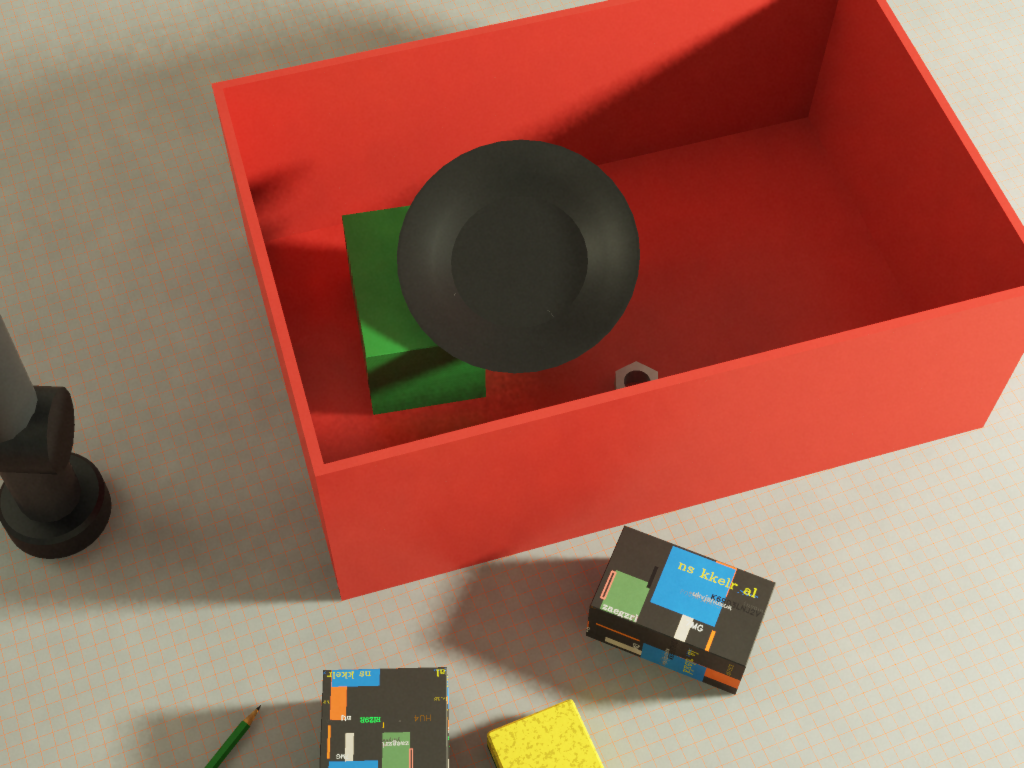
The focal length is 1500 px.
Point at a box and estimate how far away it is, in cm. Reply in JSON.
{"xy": [679, 609], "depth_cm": 119.9}
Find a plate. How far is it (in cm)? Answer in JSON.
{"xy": [518, 256], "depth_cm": 130.8}
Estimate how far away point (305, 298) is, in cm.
143.0
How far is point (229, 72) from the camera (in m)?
1.589
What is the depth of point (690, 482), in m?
1.277
